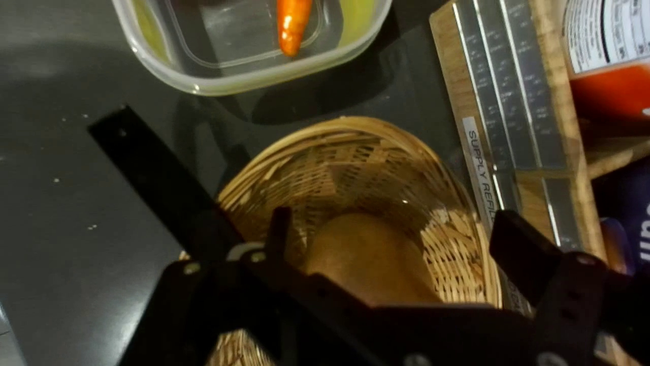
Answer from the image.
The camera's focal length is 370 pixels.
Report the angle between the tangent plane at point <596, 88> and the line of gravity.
Approximately 2 deg.
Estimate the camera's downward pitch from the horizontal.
Approximately 76 deg.
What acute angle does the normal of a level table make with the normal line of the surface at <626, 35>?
Approximately 88 deg.
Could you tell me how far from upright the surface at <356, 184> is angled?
Approximately 45 deg.
